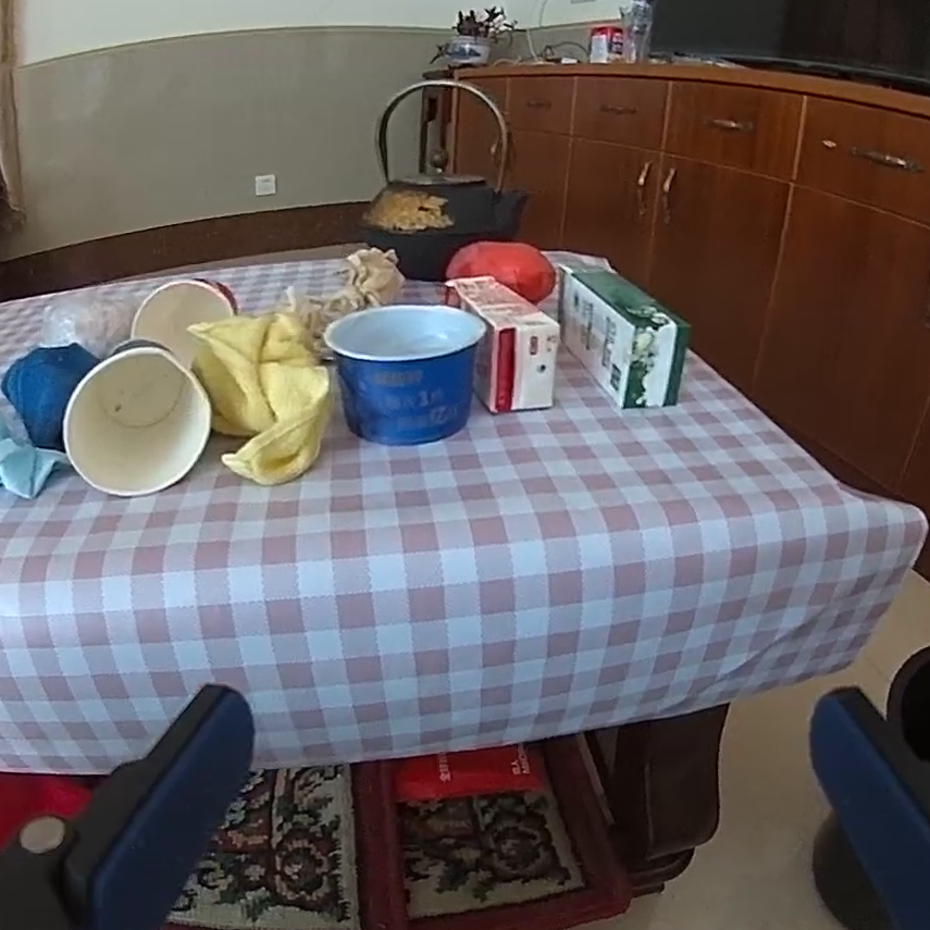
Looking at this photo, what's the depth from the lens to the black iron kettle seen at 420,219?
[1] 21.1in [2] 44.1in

[1] 21.1in

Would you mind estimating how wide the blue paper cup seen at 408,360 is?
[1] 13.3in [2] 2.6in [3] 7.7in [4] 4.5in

[2] 2.6in

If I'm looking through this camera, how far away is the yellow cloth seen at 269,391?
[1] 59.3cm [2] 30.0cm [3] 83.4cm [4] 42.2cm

[2] 30.0cm

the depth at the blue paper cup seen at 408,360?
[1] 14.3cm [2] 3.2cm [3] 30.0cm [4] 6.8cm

[3] 30.0cm

